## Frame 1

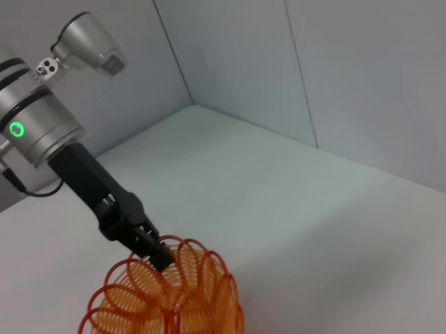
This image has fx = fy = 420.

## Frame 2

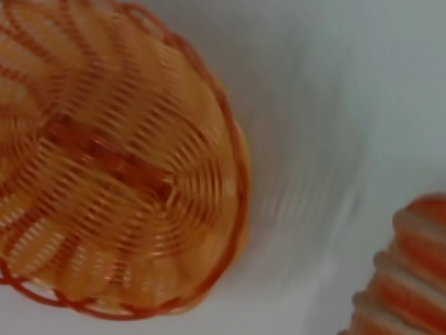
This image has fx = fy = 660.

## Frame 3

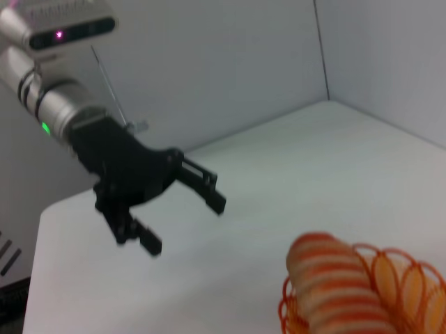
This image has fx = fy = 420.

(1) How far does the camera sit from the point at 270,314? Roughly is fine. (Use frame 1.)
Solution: approx. 16 inches
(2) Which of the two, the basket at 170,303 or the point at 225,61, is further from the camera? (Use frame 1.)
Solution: the point at 225,61
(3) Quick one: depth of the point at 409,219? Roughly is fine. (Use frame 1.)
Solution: approx. 18 inches
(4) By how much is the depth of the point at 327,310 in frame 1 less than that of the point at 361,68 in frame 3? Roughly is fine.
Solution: 12 inches
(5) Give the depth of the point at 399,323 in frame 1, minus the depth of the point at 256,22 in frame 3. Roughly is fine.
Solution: -16 inches
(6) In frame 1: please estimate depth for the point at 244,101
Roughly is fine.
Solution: approx. 29 inches
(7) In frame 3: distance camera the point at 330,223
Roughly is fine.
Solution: approx. 20 inches
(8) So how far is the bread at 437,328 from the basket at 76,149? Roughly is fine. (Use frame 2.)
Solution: approx. 7 inches
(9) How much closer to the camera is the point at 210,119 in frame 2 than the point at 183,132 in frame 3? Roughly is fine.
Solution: 20 inches
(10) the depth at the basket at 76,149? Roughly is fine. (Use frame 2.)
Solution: approx. 13 inches
